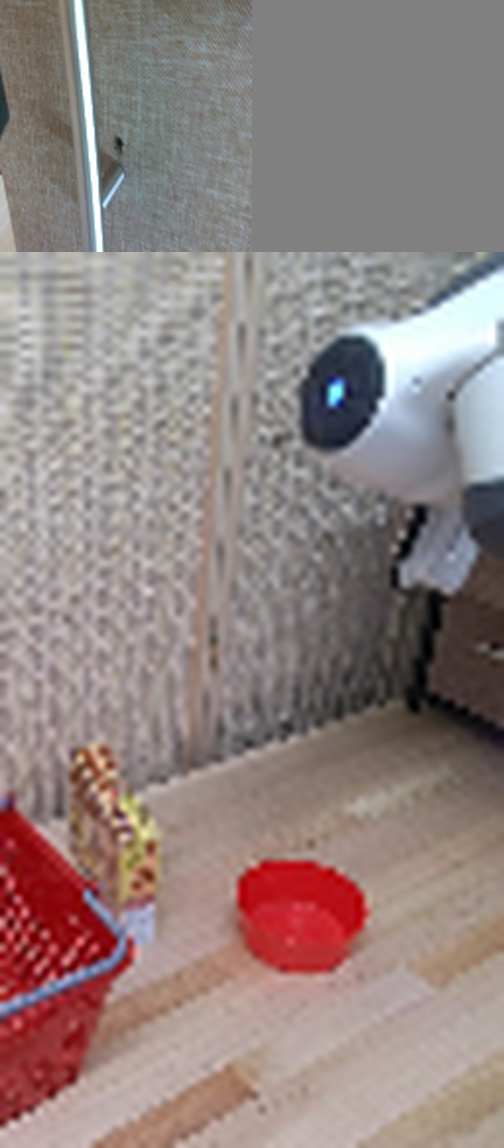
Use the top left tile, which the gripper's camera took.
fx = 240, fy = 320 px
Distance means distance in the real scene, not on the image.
dist pixel [107, 152] to pixel [134, 182]: 0.9 inches
distance camera to pixel [134, 182]: 5.9 inches
depth at pixel [111, 113]: 5.6 inches
pixel [107, 217] depth estimate: 6.5 inches
camera range to pixel [113, 172]: 5.8 inches
